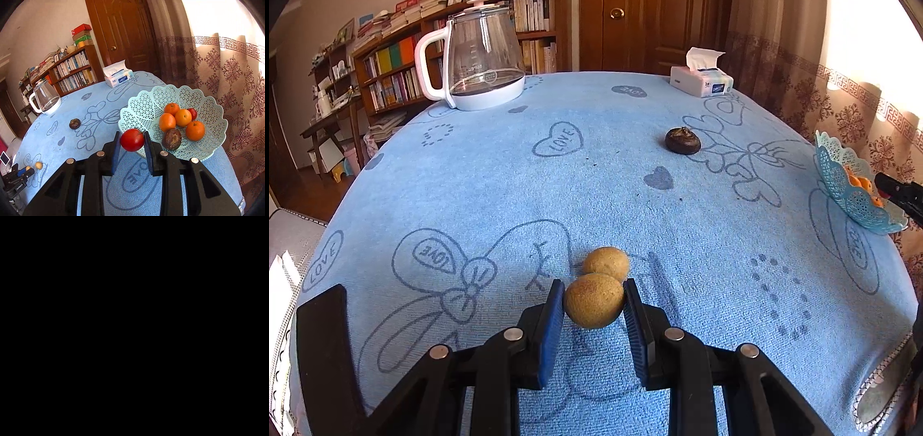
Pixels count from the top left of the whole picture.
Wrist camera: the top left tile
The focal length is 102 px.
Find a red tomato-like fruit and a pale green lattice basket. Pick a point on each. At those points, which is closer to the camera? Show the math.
Red tomato-like fruit: at (132, 139), depth ~ 10.9 cm
Pale green lattice basket: at (146, 106), depth ~ 25.7 cm
Compare the depths: 10.9 < 25.7
Closer to the camera: red tomato-like fruit
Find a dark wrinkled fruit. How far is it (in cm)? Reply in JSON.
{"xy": [171, 139], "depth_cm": 16.2}
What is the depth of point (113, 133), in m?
0.245
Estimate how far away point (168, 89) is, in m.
0.264
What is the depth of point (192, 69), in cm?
75.9
